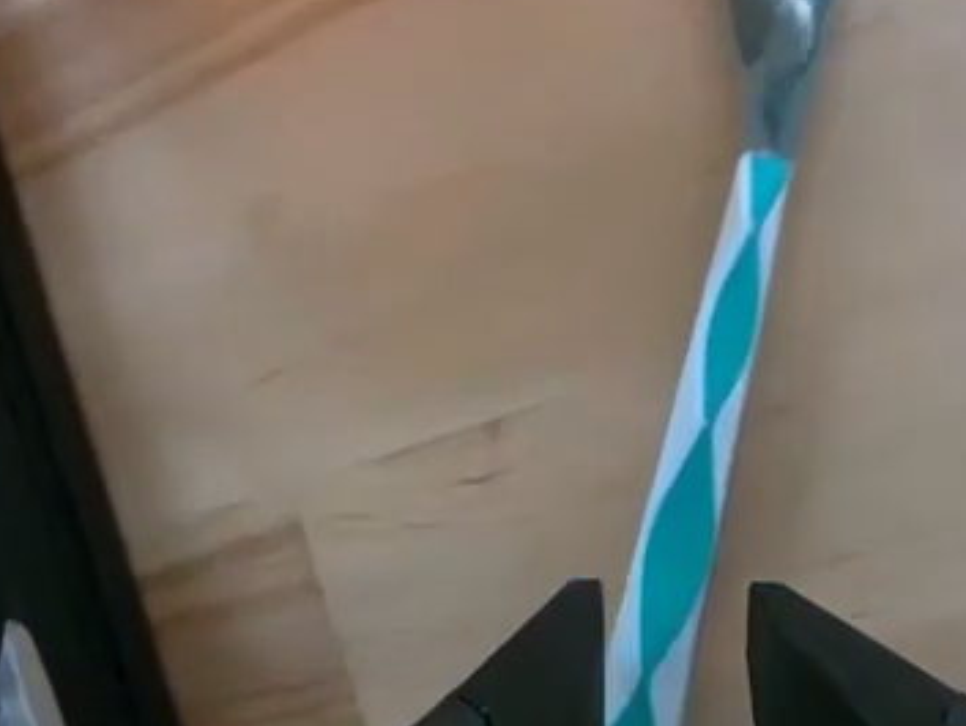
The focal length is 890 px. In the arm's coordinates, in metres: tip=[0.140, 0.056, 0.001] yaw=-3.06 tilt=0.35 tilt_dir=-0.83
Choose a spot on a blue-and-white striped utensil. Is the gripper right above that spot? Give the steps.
Blue-and-white striped utensil: pixel (690, 510)
Going straight down, the gripper lands at: (689, 597)
Error right in the image: about 0.000 m
Error up in the image: about 0.011 m
Image right, in the arm's axes = (cos(yaw), sin(yaw)) = (cos(-3.06), sin(-3.06)) = (-0.997, -0.082)
Image up, in the arm's axes = (-sin(yaw), cos(yaw)) = (0.082, -0.997)
Move = error right * image right + error up * image up = 0.000 * (-0.997, -0.082) + 0.011 * (0.082, -0.997) = (0.001, -0.011) m
Target = tip + move = (0.140, 0.056) + (0.001, -0.011) = (0.141, 0.045) m
Length of the move = sqrt(0.001^2 + (-0.011)^2) = 0.011 m
Lined up (within 0.02 m)? 0.011 < 0.02, so yes
